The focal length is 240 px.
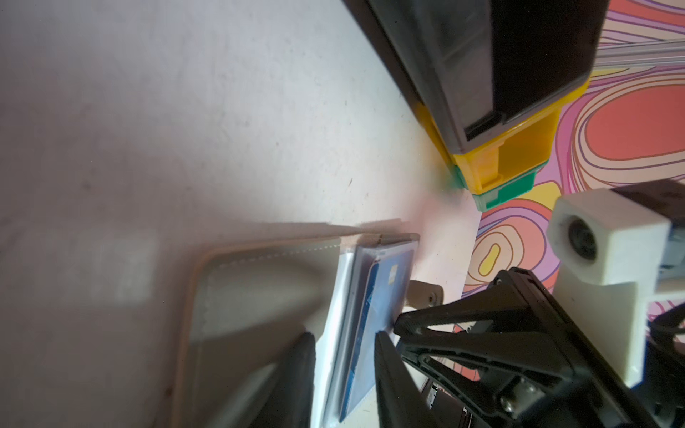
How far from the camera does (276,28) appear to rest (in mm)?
61

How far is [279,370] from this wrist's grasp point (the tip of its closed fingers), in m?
0.02

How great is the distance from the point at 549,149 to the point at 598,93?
0.64 m

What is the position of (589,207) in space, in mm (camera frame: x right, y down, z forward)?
(108, -1, 105)

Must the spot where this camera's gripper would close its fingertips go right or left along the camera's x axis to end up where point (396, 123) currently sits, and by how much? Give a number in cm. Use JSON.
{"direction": "right", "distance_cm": 2.9}

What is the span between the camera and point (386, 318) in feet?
0.47

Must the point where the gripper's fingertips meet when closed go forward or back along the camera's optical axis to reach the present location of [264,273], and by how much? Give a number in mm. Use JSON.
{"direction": "back", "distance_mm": 22}

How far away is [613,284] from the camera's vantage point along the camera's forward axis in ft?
0.37

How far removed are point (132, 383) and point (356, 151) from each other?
0.10 metres

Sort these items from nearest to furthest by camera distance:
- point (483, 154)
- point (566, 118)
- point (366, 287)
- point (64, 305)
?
point (64, 305)
point (366, 287)
point (483, 154)
point (566, 118)

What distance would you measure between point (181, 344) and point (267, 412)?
0.090 ft

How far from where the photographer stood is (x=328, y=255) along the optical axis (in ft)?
0.32

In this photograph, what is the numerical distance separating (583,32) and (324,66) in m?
0.13

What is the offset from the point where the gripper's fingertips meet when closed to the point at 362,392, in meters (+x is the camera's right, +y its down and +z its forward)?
(0.011, 0.048, 0.045)

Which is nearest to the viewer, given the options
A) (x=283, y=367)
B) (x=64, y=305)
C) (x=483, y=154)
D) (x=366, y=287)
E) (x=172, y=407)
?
(x=64, y=305)

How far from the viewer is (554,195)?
2.051ft

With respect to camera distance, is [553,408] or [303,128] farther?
[553,408]

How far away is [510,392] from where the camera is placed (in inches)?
5.50

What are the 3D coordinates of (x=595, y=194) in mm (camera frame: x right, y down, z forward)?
(116, -7, 110)

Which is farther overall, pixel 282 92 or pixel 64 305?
pixel 282 92

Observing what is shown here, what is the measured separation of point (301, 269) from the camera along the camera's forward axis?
8.4cm

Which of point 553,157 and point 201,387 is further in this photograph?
point 553,157

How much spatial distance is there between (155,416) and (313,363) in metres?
0.05

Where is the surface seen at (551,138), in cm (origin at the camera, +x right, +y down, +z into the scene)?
(18.6, -6.0, 21.4)

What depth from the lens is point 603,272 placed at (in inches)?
3.96

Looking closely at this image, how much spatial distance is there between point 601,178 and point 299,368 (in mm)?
828

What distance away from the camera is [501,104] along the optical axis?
0.13 m
